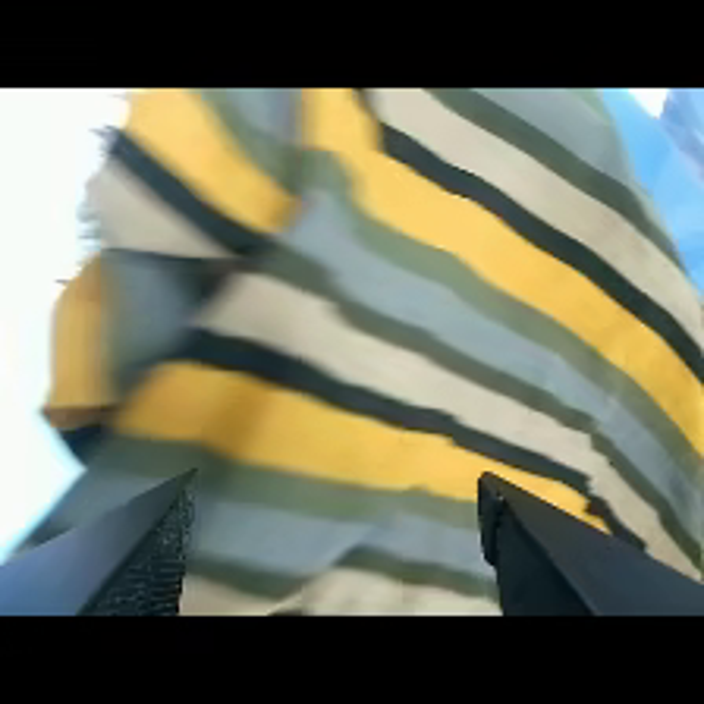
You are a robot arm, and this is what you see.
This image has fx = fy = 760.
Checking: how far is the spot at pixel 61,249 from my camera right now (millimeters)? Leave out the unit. 289
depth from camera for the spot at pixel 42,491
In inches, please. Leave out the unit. 11.6
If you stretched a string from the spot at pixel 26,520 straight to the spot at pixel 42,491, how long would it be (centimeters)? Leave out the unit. 1.2
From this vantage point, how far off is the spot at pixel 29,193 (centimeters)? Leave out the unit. 28.2
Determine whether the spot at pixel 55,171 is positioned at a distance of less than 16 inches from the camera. Yes
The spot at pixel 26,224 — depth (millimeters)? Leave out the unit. 283
